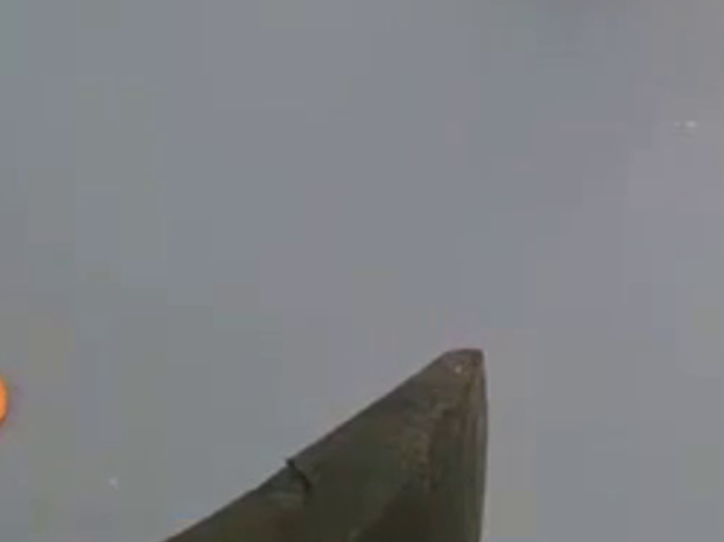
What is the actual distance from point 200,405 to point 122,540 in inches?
1.40

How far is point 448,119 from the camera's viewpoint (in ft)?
1.039

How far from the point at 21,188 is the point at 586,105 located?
18.8 cm

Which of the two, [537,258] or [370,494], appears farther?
[537,258]

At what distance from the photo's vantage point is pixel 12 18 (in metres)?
0.292

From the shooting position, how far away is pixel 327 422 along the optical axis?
0.820ft

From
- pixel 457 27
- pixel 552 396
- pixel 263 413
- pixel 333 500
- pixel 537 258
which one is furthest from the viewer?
pixel 457 27

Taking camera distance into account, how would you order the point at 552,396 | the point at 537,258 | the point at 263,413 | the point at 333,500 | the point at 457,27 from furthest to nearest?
the point at 457,27, the point at 537,258, the point at 552,396, the point at 263,413, the point at 333,500

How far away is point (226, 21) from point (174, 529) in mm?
161

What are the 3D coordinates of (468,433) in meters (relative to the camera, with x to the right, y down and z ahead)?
(0.011, 0.016, 0.093)

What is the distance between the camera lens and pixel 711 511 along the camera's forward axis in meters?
0.262

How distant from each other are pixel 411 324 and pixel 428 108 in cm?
8.4

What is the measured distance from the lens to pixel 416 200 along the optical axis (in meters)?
0.295

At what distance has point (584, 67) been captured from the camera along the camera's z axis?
350 mm

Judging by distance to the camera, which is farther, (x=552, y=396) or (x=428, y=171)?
(x=428, y=171)

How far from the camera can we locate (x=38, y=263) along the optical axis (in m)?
0.254

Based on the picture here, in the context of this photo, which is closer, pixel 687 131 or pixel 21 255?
pixel 21 255

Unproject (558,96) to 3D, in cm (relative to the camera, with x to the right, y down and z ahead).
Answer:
(7.2, -6.5, 33.8)

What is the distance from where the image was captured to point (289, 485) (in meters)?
0.075

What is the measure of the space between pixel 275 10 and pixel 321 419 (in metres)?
0.145

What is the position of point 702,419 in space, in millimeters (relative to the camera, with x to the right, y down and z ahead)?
(105, 47, 279)

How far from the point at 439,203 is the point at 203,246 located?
73 millimetres

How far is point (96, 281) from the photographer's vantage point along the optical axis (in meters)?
0.255
